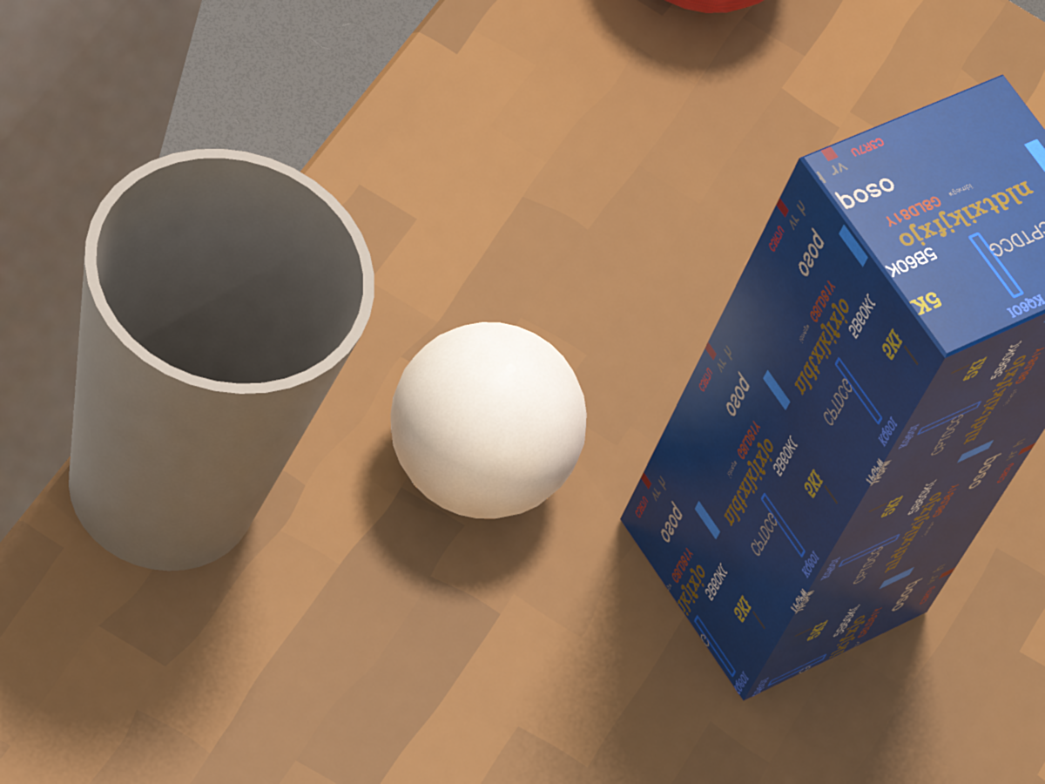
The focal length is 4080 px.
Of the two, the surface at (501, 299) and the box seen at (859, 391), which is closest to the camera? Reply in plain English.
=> Of the surface at (501, 299) and the box seen at (859, 391), the shallower in depth is the box seen at (859, 391).
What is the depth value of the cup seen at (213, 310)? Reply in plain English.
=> The distance from the camera to the cup seen at (213, 310) is 115.1 centimetres.
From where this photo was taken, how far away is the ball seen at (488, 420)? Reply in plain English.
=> The camera sees the ball seen at (488, 420) at a depth of 115.2 centimetres.
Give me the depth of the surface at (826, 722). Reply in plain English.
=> The surface at (826, 722) sits 118.6 centimetres from the camera.
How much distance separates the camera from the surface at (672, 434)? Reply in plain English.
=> The scene depth at the surface at (672, 434) is 116.1 centimetres.
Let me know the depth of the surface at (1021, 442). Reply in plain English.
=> The camera sees the surface at (1021, 442) at a depth of 112.6 centimetres.
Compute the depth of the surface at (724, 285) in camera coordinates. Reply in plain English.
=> The depth of the surface at (724, 285) is 126.2 centimetres.
